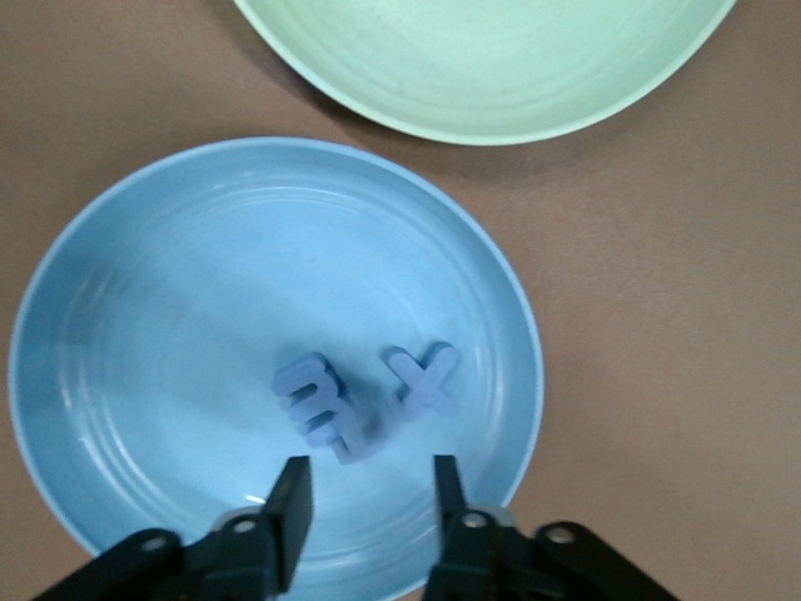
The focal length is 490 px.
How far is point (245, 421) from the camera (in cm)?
21.6
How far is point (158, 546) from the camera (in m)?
0.10
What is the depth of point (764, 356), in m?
0.23
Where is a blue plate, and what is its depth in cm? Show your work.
Position in the image: (152, 288)
Edge pixels: (21, 301), (538, 428)
Size in the image = √((538 − 21)² + (428 − 301)²) = 532 px
Physical size ≈ 20.4 cm
Depth = focal length × physical size / size in the image = 490 × 20.4 / 532 = 18.8 cm
